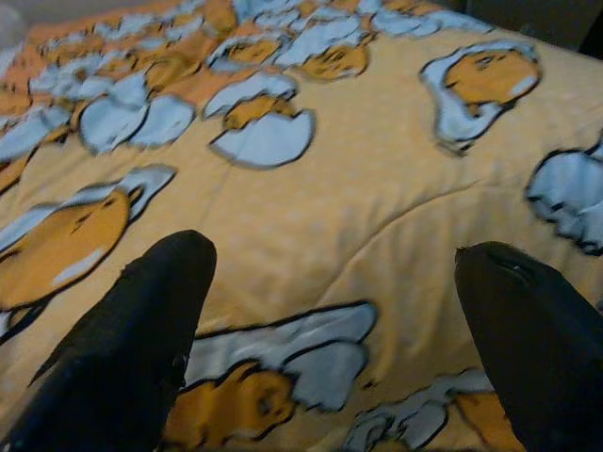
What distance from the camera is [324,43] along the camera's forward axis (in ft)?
2.10

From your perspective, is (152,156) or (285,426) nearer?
(285,426)

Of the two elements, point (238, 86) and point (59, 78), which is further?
point (59, 78)

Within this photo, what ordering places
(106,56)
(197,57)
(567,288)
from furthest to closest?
(106,56), (197,57), (567,288)

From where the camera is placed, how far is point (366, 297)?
0.30m

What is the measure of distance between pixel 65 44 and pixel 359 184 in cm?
96.8

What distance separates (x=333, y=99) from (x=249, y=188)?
0.668ft

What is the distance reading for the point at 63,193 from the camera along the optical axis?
411 millimetres

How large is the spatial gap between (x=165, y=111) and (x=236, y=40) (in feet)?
0.98

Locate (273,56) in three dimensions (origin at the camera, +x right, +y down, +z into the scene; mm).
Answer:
(-48, -292, 646)

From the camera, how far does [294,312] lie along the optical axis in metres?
0.29

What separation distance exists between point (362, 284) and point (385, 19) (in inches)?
23.10

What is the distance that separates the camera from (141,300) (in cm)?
6.7

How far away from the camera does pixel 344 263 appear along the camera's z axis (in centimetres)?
29.9

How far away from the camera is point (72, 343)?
0.192ft

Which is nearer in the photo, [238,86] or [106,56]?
[238,86]

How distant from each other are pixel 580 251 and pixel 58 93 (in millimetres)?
792

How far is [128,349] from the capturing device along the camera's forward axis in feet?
0.20

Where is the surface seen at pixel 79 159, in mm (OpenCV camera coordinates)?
(-268, -84, 462)

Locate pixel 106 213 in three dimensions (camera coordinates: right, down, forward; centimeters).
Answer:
(-18.7, -1.5, 36.8)

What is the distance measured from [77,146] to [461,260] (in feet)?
1.70

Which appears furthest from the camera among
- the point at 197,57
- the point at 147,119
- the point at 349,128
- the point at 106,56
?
the point at 106,56

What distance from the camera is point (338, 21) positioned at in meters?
0.73
